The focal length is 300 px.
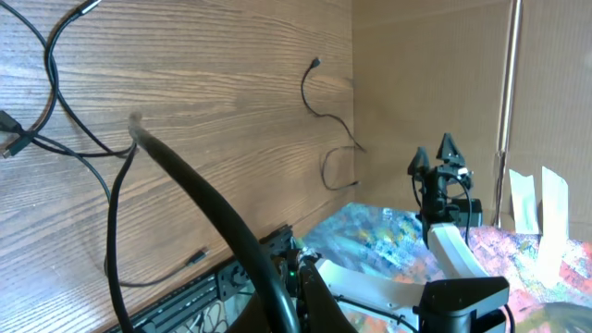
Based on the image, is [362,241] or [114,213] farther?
[362,241]

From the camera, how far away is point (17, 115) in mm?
337

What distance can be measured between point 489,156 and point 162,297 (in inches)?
34.30

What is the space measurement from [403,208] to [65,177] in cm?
92.2

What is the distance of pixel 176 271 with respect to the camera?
20.47 inches

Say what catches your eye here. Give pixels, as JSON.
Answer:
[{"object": "held cord", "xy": [204, 208]}]

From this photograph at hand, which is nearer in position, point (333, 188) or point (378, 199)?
point (333, 188)

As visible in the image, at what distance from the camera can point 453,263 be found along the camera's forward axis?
52.8 cm

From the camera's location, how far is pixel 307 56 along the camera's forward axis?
0.783 metres

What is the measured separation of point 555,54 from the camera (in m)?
0.713

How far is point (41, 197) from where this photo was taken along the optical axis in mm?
360

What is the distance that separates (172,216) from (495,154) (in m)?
0.833

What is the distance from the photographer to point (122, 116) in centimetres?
42.8

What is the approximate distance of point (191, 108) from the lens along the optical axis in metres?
0.518

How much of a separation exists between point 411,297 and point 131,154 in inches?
18.65

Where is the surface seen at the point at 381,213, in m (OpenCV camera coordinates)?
(0.303, 0.166, 1.077)

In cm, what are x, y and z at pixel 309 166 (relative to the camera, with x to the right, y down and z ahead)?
(3.4, -0.3, 83.6)

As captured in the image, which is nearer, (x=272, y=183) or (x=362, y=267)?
(x=272, y=183)
